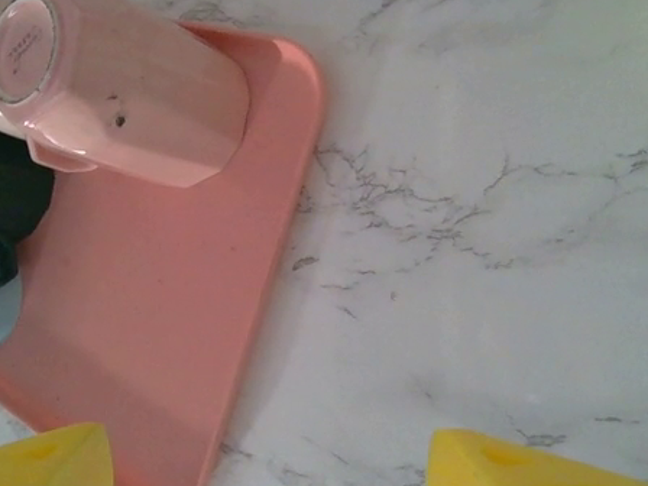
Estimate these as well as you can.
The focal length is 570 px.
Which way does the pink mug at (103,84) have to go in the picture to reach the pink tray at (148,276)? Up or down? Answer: down
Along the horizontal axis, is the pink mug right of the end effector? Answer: No.
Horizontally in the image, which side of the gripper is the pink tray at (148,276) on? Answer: left
